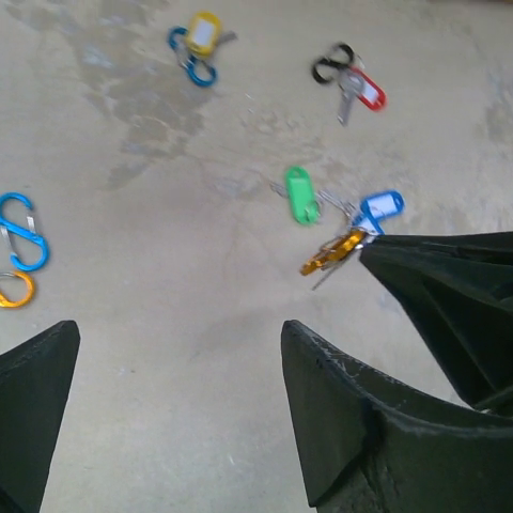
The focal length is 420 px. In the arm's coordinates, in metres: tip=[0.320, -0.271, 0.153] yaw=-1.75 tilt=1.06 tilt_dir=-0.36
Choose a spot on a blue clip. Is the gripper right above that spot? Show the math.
Blue clip: pixel (190, 66)
Spot straight below the gripper: (123, 337)
Gap right in the image: about 0.041 m
Gap up in the image: about 0.204 m
Image right, in the arm's axes = (cos(yaw), sin(yaw)) = (cos(-1.75), sin(-1.75)) = (-0.178, -0.984)
Image up, in the arm's axes = (-sin(yaw), cos(yaw)) = (0.984, -0.178)
Move = gap right * image right + gap up * image up = 0.041 * (-0.178, -0.984) + 0.204 * (0.984, -0.178) = (0.193, -0.077) m
Goal = tip + move = (0.320, -0.271) + (0.193, -0.077) = (0.513, -0.348) m
Distance to move = sqrt(0.193^2 + (-0.077)^2) = 0.208 m
Lined up (within 0.02 m)? 0.208 >= 0.02, so no
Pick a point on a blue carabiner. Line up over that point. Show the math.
Blue carabiner: pixel (8, 227)
Spot straight below the gripper: (123, 337)
Gap right in the image: about -0.075 m
Gap up in the image: about 0.067 m
Image right, in the arm's axes = (cos(yaw), sin(yaw)) = (cos(-1.75), sin(-1.75)) = (-0.178, -0.984)
Image up, in the arm's axes = (-sin(yaw), cos(yaw)) = (0.984, -0.178)
Move = gap right * image right + gap up * image up = -0.075 * (-0.178, -0.984) + 0.067 * (0.984, -0.178) = (0.079, 0.062) m
Goal = tip + move = (0.320, -0.271) + (0.079, 0.062) = (0.399, -0.209) m
Distance to move = sqrt(0.079^2 + 0.062^2) = 0.100 m
Lined up before moving (within 0.02 m)? 0.100 >= 0.02, so no
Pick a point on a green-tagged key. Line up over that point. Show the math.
Green-tagged key: pixel (299, 186)
Spot straight below the gripper: (123, 337)
Gap right in the image: about 0.135 m
Gap up in the image: about 0.119 m
Image right, in the arm's axes = (cos(yaw), sin(yaw)) = (cos(-1.75), sin(-1.75)) = (-0.178, -0.984)
Image up, in the arm's axes = (-sin(yaw), cos(yaw)) = (0.984, -0.178)
Move = gap right * image right + gap up * image up = 0.135 * (-0.178, -0.984) + 0.119 * (0.984, -0.178) = (0.093, -0.154) m
Goal = tip + move = (0.320, -0.271) + (0.093, -0.154) = (0.413, -0.425) m
Distance to move = sqrt(0.093^2 + (-0.154)^2) = 0.180 m
Lined up before moving (within 0.02 m)? 0.180 >= 0.02, so no
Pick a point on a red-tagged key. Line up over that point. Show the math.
Red-tagged key: pixel (373, 96)
Spot straight below the gripper: (123, 337)
Gap right in the image: about 0.216 m
Gap up in the image: about 0.216 m
Image right, in the arm's axes = (cos(yaw), sin(yaw)) = (cos(-1.75), sin(-1.75)) = (-0.178, -0.984)
Image up, in the arm's axes = (-sin(yaw), cos(yaw)) = (0.984, -0.178)
Move = gap right * image right + gap up * image up = 0.216 * (-0.178, -0.984) + 0.216 * (0.984, -0.178) = (0.174, -0.251) m
Goal = tip + move = (0.320, -0.271) + (0.174, -0.251) = (0.494, -0.522) m
Distance to move = sqrt(0.174^2 + (-0.251)^2) = 0.305 m
Lined up before moving (within 0.02 m)? 0.305 >= 0.02, so no
